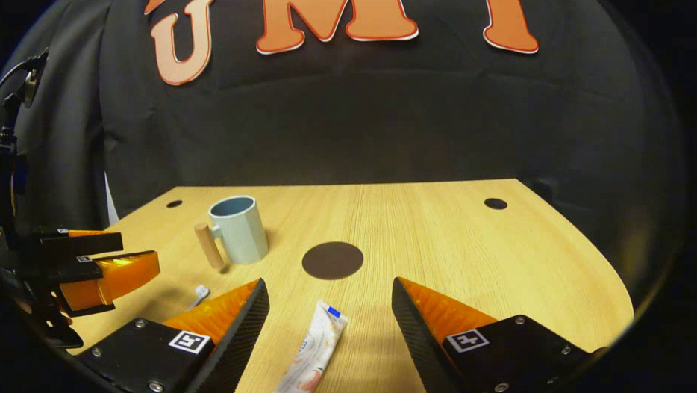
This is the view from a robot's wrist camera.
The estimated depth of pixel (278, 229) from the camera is 42.7 centimetres.
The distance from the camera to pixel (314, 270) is 32.0 centimetres.
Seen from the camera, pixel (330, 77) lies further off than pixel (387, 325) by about 21.8 centimetres.
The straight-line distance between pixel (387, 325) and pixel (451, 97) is 47.4 centimetres.
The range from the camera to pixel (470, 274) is 27.7 centimetres.
